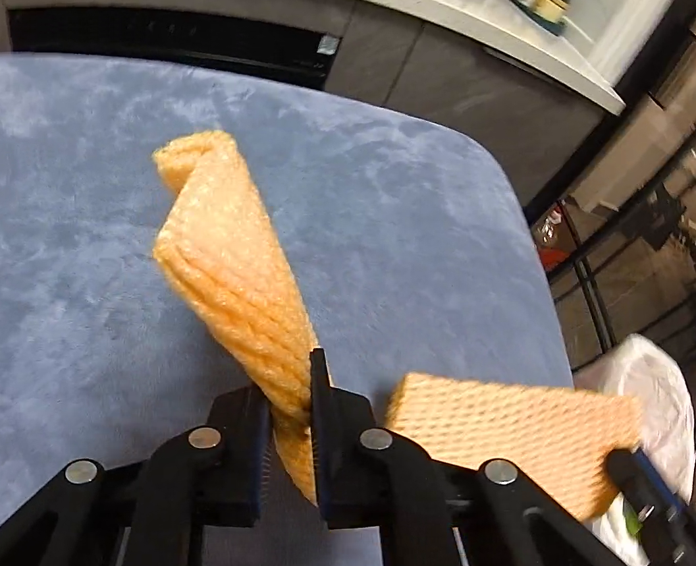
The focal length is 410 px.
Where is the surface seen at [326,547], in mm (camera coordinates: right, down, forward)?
(-6, 134, 174)

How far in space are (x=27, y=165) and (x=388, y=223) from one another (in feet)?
0.878

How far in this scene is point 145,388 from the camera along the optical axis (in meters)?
0.180

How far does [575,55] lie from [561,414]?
92.8 centimetres

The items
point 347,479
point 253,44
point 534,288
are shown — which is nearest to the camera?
point 347,479

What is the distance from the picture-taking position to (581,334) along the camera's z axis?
93.7 cm

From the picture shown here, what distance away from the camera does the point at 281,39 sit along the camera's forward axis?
55.9 centimetres

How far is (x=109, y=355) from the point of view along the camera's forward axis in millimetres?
180

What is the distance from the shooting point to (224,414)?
0.086m

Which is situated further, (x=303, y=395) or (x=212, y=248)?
(x=303, y=395)

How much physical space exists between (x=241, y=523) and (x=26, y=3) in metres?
0.747

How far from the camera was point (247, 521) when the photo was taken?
6.5 cm

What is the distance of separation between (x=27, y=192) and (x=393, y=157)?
0.292 m

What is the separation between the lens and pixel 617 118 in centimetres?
76.0

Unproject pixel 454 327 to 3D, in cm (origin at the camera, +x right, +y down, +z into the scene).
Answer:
(7.4, 3.1, 27.4)

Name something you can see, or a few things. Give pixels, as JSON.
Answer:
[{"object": "orange foam net sleeve", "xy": [234, 269]}]

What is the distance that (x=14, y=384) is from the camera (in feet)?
0.489

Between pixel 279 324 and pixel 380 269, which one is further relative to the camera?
pixel 380 269
